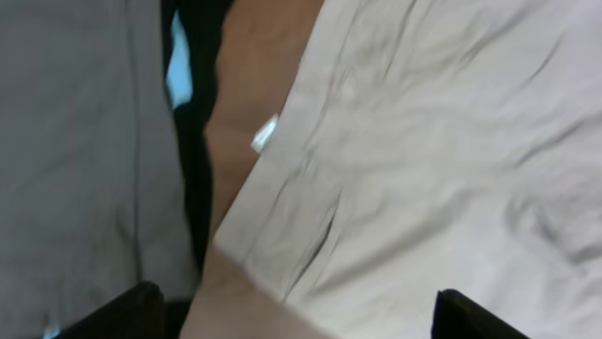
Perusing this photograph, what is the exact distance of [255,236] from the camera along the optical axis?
1.437ft

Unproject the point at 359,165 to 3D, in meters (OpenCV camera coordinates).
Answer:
(0.066, -0.005, 0.441)

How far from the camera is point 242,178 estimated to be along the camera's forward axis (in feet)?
1.438

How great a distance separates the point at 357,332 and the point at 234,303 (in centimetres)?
14.1

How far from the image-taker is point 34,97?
15.22 inches

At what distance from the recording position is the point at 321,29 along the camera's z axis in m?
0.440

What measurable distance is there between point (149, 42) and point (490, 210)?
1.338ft

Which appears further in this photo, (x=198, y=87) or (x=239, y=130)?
(x=239, y=130)

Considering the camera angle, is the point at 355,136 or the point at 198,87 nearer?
the point at 198,87

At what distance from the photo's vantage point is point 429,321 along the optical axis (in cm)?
44.0

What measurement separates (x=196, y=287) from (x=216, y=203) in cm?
9.4

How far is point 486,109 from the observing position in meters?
0.445

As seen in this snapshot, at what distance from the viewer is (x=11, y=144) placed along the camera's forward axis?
0.388 metres

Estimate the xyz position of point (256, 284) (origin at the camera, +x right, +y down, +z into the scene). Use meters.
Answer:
(-0.050, 0.129, 0.438)

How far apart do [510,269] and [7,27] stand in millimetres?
598

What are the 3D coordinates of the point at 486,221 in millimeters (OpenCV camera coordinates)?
(212, 60, 445)

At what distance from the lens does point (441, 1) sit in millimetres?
443

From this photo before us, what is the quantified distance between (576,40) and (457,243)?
27.4 centimetres

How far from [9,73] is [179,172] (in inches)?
7.70

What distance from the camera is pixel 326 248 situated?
440mm
